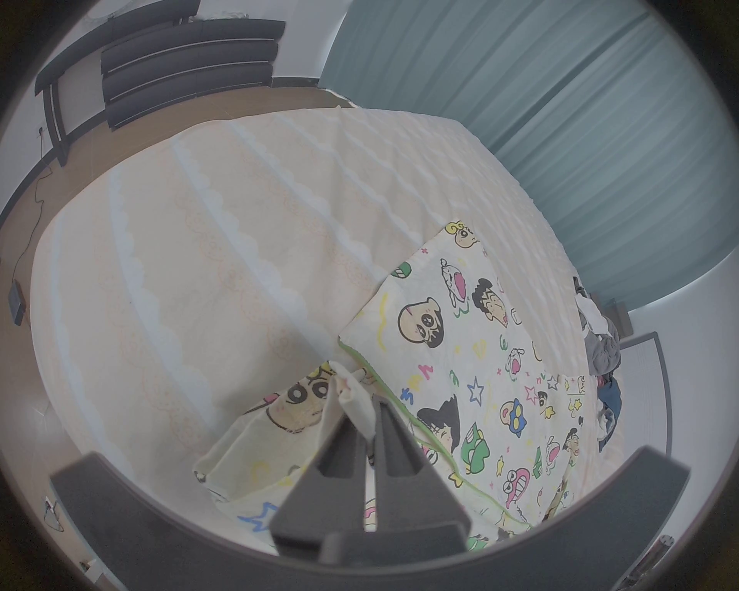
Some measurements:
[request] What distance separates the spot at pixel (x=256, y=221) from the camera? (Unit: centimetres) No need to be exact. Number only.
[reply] 14
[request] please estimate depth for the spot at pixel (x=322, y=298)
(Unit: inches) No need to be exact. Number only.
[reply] 6
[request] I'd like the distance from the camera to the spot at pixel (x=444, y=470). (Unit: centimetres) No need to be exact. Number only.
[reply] 12
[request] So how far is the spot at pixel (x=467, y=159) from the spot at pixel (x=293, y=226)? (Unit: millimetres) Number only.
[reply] 589
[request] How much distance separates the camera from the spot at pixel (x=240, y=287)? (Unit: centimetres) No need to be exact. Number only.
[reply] 12
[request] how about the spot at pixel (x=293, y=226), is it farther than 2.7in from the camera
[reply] Yes
